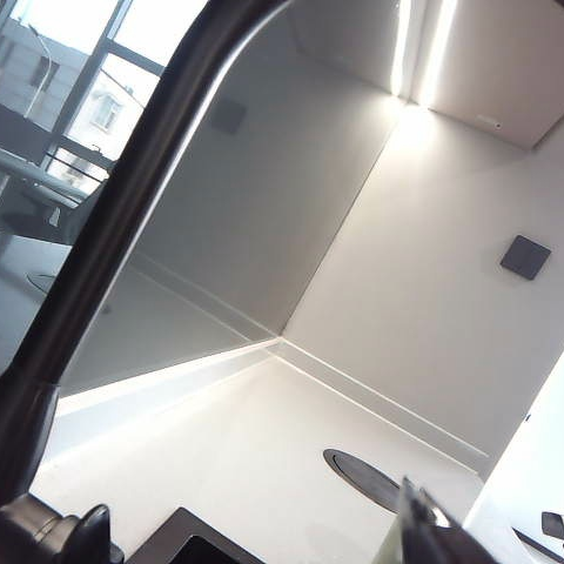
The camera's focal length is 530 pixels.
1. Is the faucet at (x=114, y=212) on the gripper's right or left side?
left
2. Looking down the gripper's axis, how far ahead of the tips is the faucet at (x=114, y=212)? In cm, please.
14.6 centimetres
